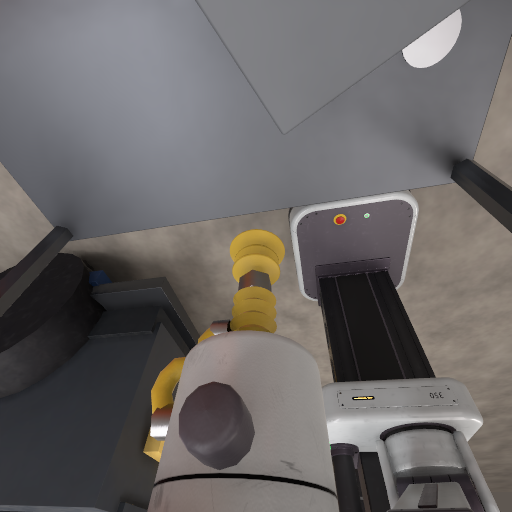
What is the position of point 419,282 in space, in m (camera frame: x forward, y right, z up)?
(1.607, 0.951, -0.154)

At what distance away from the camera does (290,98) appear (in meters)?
0.161

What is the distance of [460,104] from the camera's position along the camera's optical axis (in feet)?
1.152

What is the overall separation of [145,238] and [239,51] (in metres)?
1.455

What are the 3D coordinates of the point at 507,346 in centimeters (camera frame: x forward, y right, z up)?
(198.9, 181.1, -65.1)

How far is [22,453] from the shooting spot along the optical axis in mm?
935

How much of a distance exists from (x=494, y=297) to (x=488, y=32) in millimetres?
1864

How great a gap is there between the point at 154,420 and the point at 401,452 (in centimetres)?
71.2

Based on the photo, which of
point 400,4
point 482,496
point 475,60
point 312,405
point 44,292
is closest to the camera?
point 312,405

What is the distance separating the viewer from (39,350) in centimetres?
111.4

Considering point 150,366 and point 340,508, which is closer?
point 340,508

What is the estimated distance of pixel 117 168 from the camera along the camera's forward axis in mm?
428

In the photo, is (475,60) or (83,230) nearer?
(475,60)

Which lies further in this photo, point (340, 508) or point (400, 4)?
point (340, 508)

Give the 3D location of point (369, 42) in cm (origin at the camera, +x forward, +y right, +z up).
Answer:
(14.3, 5.9, 11.0)

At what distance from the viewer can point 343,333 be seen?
3.324ft

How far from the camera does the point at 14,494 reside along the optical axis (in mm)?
846

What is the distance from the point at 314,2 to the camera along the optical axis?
134mm

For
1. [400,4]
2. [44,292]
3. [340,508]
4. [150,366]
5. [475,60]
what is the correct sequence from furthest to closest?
[44,292], [150,366], [340,508], [475,60], [400,4]

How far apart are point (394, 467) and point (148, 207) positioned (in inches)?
28.73

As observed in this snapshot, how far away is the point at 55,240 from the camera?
48.1cm

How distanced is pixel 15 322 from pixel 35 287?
0.212 metres

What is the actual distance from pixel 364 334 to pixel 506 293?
49.93 inches
